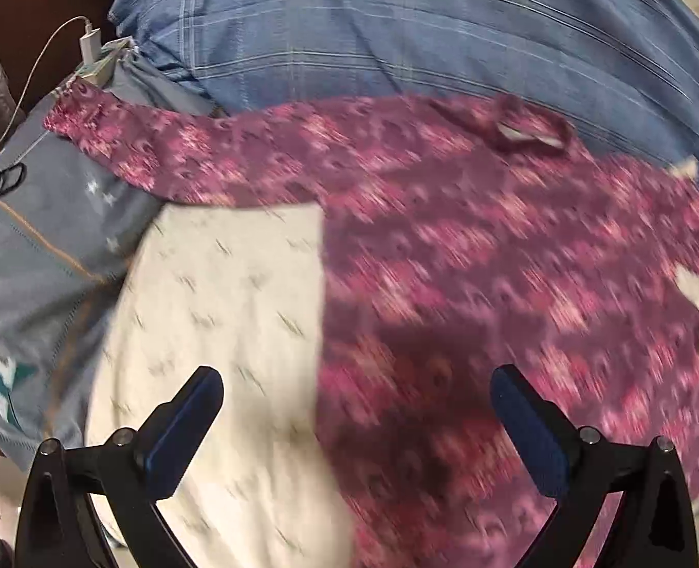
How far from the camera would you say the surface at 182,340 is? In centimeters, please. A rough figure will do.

21cm

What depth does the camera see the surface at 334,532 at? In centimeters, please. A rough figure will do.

14cm

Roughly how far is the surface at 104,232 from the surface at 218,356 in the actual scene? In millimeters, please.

181mm

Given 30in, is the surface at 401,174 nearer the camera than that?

yes

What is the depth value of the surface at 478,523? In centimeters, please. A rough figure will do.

14cm

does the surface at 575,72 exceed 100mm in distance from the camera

yes

